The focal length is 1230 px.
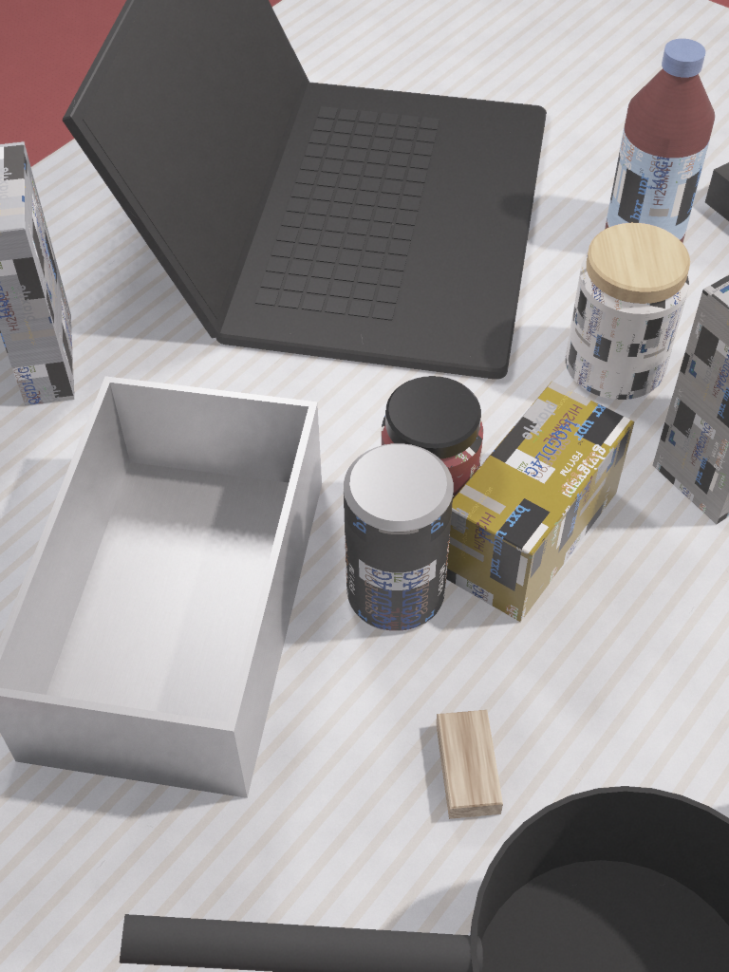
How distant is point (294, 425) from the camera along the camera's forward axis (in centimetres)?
83.3

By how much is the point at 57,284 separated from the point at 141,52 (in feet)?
0.60

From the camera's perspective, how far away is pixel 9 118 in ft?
8.10

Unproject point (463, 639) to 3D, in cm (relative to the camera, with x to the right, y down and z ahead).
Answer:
(6.5, 10.1, 80.9)

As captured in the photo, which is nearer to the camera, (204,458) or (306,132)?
(204,458)

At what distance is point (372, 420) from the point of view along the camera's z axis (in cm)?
92.5

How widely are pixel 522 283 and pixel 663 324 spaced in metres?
0.17

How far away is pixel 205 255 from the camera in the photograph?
0.96 meters

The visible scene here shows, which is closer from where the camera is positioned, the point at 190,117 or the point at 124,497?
the point at 124,497

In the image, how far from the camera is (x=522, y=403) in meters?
0.93

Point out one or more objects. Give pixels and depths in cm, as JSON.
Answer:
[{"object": "bottle", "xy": [663, 144], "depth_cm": 93.6}, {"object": "jar", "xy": [627, 310], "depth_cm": 85.7}]

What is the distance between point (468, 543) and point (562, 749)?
14.1 cm

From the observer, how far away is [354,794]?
74.4 cm

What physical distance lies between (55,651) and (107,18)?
223.2 cm

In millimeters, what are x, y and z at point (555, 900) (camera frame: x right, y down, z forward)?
(109, 235, 700)

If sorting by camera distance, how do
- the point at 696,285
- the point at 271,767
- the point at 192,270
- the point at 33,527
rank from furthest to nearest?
1. the point at 696,285
2. the point at 192,270
3. the point at 33,527
4. the point at 271,767

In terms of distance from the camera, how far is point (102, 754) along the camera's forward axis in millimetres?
727

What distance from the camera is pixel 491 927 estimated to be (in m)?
0.69
